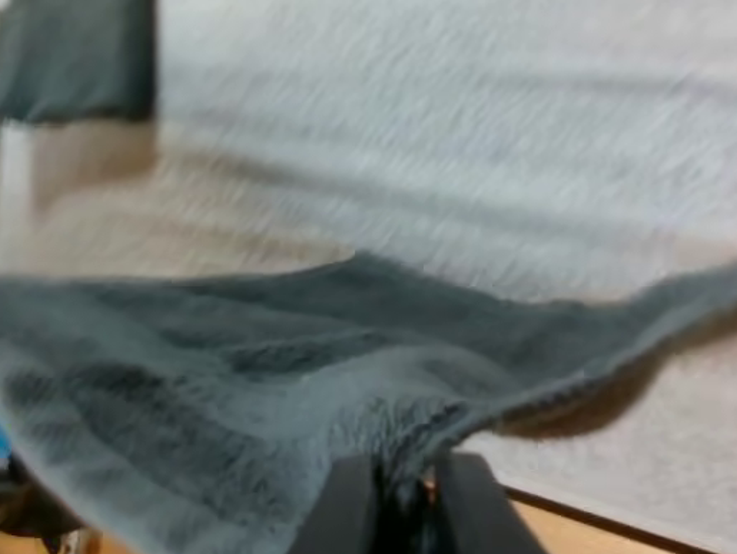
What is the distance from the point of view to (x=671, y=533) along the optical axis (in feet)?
1.321

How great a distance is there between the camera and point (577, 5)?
42.7 cm

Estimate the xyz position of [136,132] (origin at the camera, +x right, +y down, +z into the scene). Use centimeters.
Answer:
(-16.4, -10.2, 61.8)

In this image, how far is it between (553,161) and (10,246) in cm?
46.7

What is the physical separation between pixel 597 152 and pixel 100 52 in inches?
14.26

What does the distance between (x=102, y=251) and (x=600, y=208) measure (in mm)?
377

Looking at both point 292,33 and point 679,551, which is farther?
point 292,33

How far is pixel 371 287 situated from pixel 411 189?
0.059 metres

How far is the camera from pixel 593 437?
1.393 ft

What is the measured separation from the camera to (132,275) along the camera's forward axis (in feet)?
2.039

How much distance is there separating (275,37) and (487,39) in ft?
0.491

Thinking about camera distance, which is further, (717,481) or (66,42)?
(66,42)

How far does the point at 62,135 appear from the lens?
26.29 inches

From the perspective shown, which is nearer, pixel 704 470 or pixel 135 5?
pixel 704 470

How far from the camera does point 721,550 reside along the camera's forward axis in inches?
15.35

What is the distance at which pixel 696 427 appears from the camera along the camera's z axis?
1.299 feet

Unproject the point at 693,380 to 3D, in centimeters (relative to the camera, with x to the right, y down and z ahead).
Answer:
(14.7, 4.7, 39.7)

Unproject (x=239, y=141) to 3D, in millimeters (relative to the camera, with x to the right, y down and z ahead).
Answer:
(-83, -88, 562)

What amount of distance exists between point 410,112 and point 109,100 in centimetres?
23.9

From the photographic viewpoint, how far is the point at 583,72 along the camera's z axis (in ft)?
1.398

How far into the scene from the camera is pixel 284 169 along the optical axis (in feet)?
1.775
